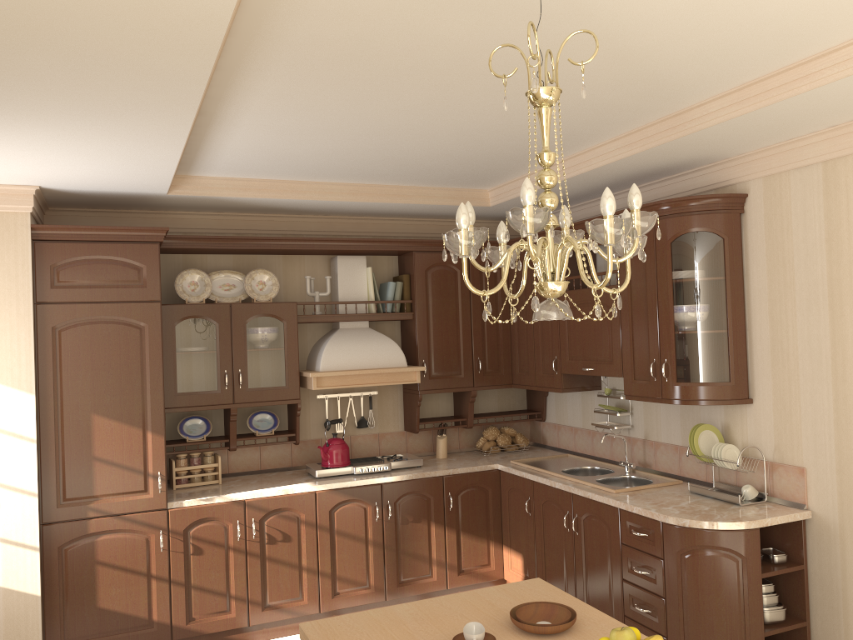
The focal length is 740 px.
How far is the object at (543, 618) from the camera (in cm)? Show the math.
Edges: (510, 618), (576, 618)
True span ≈ 20.2 cm
Apparent span = 576 − 510 = 66 px
Depth = focal length × true span ÷ apparent span = 740 × 20.2 ÷ 66 = 226.5 cm
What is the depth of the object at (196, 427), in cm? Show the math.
Edges: (177, 428), (211, 428)
True span ≈ 20.5 cm
Apparent span = 211 − 177 = 34 px
Depth = focal length × true span ÷ apparent span = 740 × 20.5 ÷ 34 = 446.2 cm
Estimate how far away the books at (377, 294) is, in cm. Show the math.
Edges: (373, 276), (383, 312)
True span ≈ 25.2 cm
Apparent span = √((383 − 373)² + (312 − 276)²) = 37 px
Depth = focal length × true span ÷ apparent span = 740 × 25.2 ÷ 37 = 504.0 cm
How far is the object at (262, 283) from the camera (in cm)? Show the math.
Edges: (244, 285), (279, 285)
True span ≈ 21.7 cm
Apparent span = 279 − 244 = 35 px
Depth = focal length × true span ÷ apparent span = 740 × 21.7 ÷ 35 = 458.8 cm
